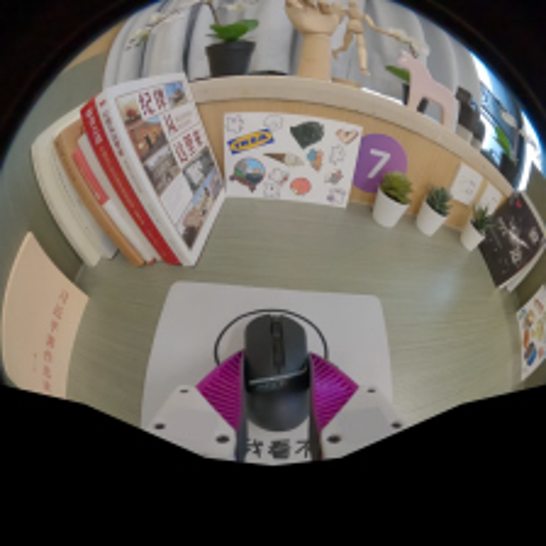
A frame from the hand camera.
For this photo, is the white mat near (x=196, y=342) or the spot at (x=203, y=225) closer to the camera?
The white mat near (x=196, y=342)
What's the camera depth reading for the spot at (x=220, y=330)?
21.1 centimetres
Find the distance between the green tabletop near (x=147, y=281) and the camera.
24.2 centimetres
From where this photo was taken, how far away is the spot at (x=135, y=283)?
23.8 centimetres
